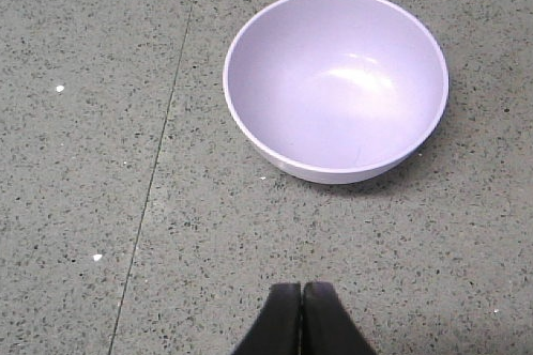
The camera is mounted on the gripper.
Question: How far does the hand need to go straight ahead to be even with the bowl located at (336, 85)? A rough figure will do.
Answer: It's 10 inches.

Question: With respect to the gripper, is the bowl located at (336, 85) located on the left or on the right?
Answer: Right, that's it.

